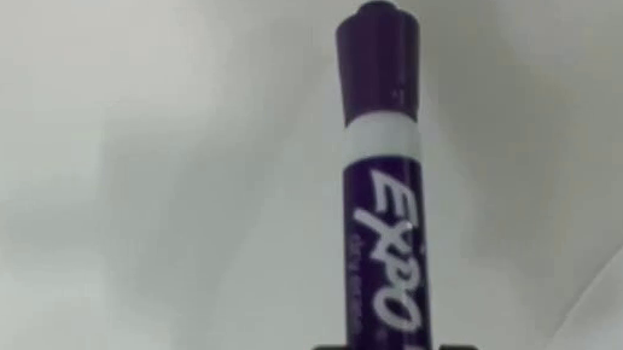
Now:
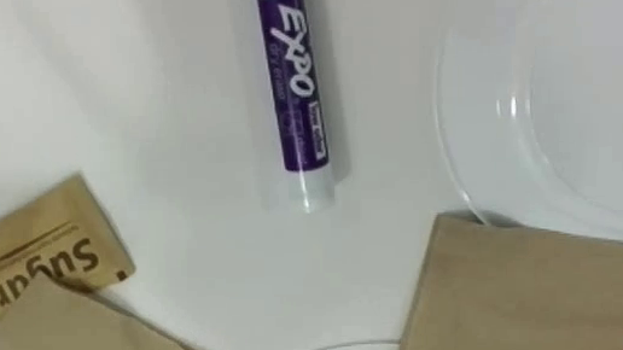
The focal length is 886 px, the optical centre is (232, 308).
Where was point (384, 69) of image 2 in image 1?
out of view
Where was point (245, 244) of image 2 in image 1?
out of view
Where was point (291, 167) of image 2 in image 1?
out of view
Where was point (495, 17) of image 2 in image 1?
out of view
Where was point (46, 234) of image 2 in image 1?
out of view
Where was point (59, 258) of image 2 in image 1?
out of view
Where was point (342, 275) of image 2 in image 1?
out of view
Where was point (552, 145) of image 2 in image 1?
out of view
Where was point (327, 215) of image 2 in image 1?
out of view
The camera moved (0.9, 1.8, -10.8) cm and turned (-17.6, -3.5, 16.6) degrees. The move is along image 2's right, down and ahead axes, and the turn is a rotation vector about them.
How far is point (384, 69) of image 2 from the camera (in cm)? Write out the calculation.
Same point in image 1: out of view, so can't triangulate
Depth ~ 32.8 cm
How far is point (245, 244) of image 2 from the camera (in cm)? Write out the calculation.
Same point in image 1: out of view, so can't triangulate
Depth ~ 35.9 cm
